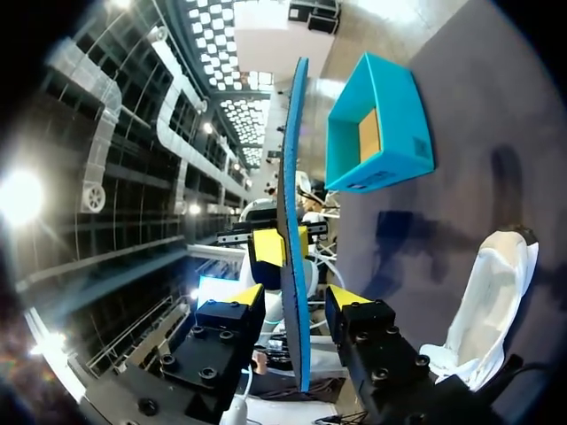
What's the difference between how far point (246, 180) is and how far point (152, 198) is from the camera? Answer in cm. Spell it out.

two hundred ninety-eight centimetres

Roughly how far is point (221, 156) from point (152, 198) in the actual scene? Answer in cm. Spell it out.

three hundred sixty-five centimetres

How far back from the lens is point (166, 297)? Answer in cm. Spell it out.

five hundred one centimetres

